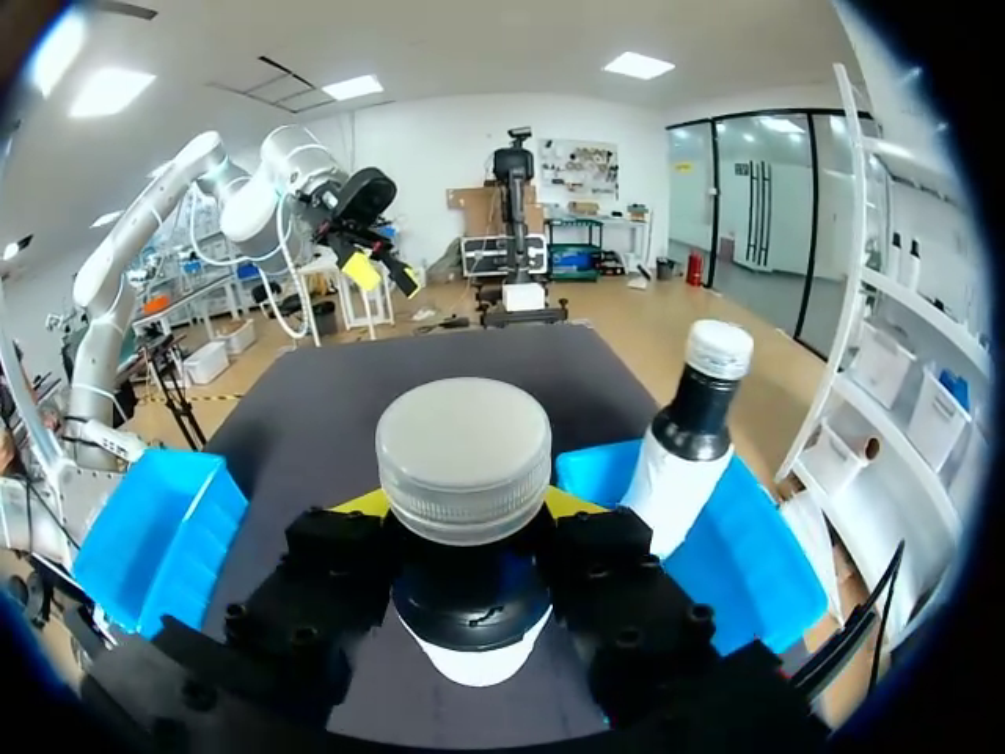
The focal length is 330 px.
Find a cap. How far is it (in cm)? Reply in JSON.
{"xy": [465, 456], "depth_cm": 7.4}
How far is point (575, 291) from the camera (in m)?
3.479
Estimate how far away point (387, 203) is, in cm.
38.0
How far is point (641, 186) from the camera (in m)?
3.837
